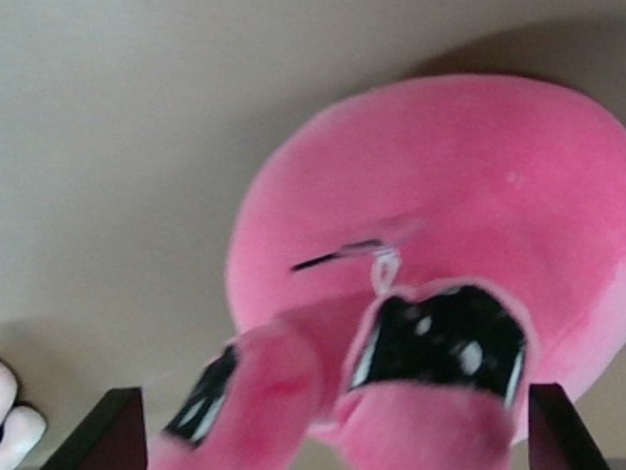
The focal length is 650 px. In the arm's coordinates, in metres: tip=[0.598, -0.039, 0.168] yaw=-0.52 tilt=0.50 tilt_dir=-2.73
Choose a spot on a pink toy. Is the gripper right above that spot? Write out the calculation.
Pink toy: pixel (453, 245)
Spot straight below the gripper: (348, 374)
Gap right in the image ≈ 0.016 m
Gap up in the image ≈ 0.009 m
Image right, in the arm's axes = (cos(yaw), sin(yaw)) = (cos(-0.52), sin(-0.52)) = (0.868, -0.497)
Image up, in the arm's axes = (-sin(yaw), cos(yaw)) = (0.497, 0.868)
Move = gap right × image right + gap up × image up = 0.016 × (0.868, -0.497) + 0.009 × (0.497, 0.868) = (0.018, 0.000) m
New position = tip + move = (0.598, -0.039) + (0.018, 0.000) = (0.616, -0.039) m
Distance to move = √(0.018² + 0.000²) = 0.018 m
Lined up (within 0.02 m)? 0.018 < 0.02, so yes
